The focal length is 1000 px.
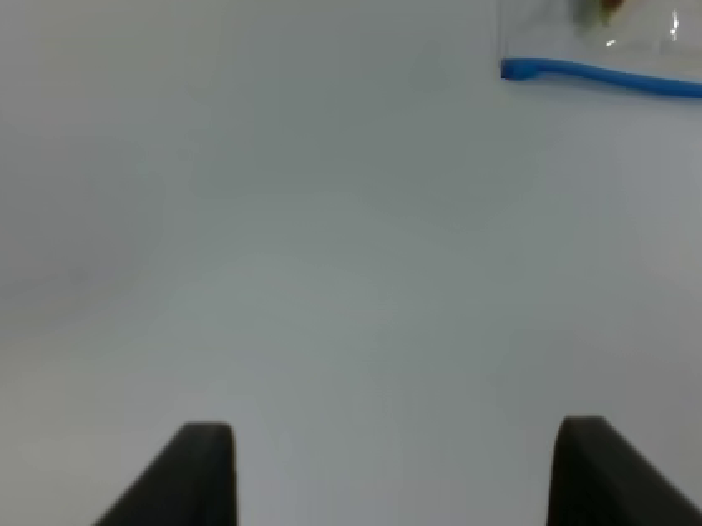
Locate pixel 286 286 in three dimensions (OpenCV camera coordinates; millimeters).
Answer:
(-24, 9, 374)

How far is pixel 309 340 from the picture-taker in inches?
14.22

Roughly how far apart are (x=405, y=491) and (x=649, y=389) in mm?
97

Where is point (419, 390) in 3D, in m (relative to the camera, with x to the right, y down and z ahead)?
(0.024, 0.045, 0.352)

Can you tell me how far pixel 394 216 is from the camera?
0.395m

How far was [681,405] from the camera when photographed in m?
0.355

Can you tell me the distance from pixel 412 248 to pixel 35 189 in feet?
0.482

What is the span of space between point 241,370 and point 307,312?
33 millimetres

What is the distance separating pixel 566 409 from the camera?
35.2 cm

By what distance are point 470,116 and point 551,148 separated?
0.037m

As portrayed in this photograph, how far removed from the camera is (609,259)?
0.390 m

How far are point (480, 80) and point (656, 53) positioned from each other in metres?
0.085

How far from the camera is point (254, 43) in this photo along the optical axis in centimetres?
44.4

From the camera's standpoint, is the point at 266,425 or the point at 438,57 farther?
the point at 438,57

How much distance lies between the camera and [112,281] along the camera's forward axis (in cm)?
37.1

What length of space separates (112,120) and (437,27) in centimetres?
15.2

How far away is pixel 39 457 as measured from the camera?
110mm

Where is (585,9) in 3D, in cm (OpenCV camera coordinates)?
(11.0, -11.9, 47.0)

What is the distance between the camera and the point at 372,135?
16.48 inches
